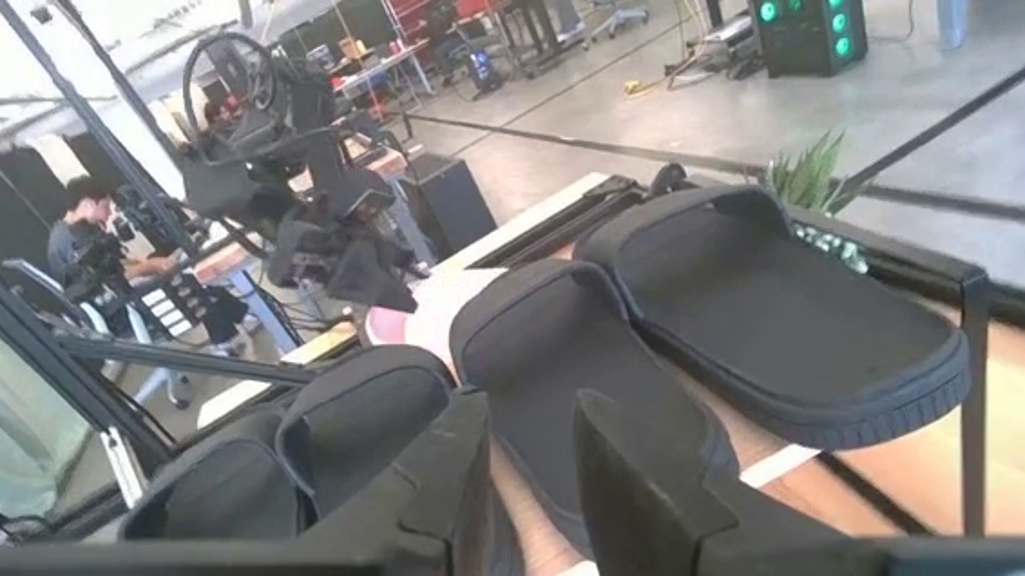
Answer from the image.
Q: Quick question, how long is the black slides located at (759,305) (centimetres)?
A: 16 centimetres
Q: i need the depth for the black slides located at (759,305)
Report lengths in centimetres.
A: 26 centimetres
